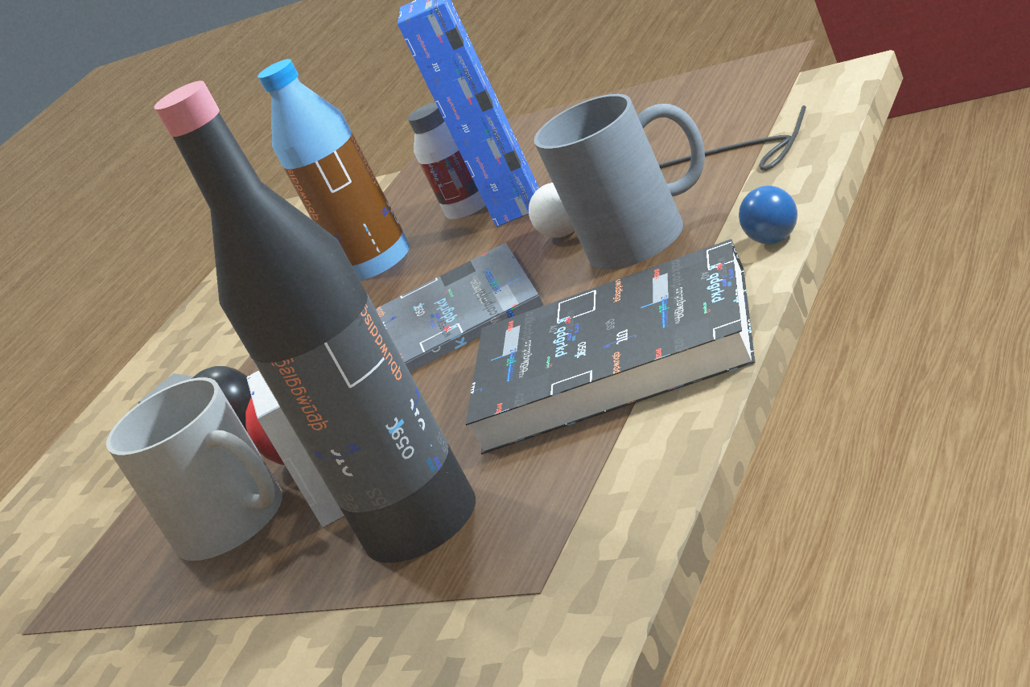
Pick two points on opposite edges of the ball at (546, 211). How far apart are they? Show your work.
Physical size ≈ 4.0 cm
Opposite edges: (536, 190), (558, 237)
Apparent size = √((558 − 536)² + (237 − 190)²) = 52 px
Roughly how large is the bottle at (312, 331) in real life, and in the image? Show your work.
Physical size ≈ 30.6 cm
Opposite edges: (174, 90), (436, 547)
Apparent size = √((436 − 174)² + (547 − 90)²) = 527 px
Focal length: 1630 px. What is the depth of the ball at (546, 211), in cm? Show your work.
Distance from the camera = focal length × physical size / apparent size = 1630 × 4.0 / 52 = 125.4 cm
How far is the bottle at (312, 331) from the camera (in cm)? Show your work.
Distance from the camera = focal length × physical size / apparent size = 1630 × 30.6 / 527 = 94.6 cm
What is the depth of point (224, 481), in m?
1.06
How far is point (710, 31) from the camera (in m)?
4.27
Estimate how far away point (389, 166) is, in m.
4.44
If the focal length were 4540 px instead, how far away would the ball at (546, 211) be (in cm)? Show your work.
Distance from the camera = focal length × physical size / apparent size = 4540 × 4.0 / 52 = 349.2 cm
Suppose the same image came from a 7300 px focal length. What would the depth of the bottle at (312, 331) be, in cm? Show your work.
Distance from the camera = focal length × physical size / apparent size = 7300 × 30.6 / 527 = 423.9 cm
